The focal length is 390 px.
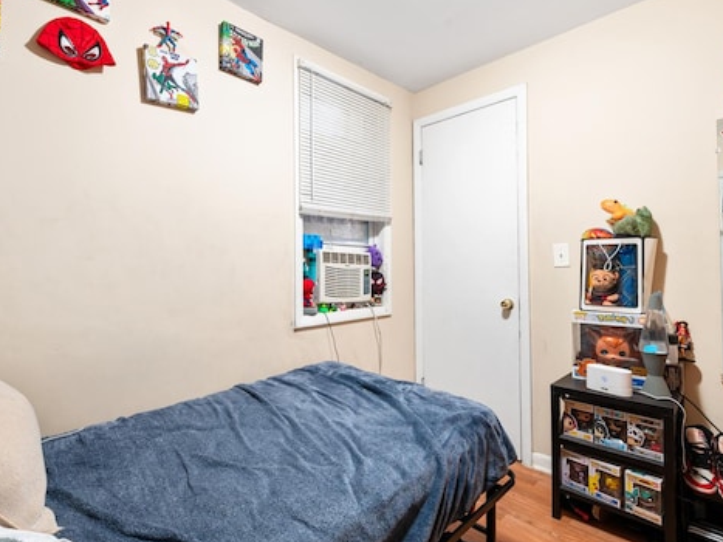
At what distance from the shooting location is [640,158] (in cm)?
216

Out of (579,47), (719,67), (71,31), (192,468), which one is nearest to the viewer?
(192,468)

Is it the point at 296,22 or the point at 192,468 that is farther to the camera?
the point at 296,22

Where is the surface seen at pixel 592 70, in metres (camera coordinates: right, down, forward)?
(1.32, -1.16, 2.30)

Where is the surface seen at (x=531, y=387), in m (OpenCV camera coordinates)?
(1.07, 0.74, 2.55)

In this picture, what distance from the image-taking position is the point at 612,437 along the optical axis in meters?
1.94

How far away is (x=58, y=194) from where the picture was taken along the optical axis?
57.8 inches

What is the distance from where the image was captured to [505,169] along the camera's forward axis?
2.64 meters

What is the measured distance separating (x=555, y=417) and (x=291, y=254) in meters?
1.67

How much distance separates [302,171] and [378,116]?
87 centimetres

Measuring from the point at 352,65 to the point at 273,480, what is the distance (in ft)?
8.44

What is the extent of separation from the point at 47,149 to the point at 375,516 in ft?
5.64

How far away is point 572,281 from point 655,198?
23.3 inches

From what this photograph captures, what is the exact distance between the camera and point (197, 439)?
4.53 feet

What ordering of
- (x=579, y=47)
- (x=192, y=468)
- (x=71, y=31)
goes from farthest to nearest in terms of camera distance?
(x=579, y=47) → (x=71, y=31) → (x=192, y=468)

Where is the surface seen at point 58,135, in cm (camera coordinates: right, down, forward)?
(-119, -53, 146)

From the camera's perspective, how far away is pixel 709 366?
77.4 inches

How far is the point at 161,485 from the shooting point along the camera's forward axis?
1.10 metres

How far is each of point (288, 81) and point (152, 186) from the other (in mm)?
1080

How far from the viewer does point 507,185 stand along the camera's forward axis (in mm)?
2630

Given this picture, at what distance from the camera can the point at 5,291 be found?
136 centimetres
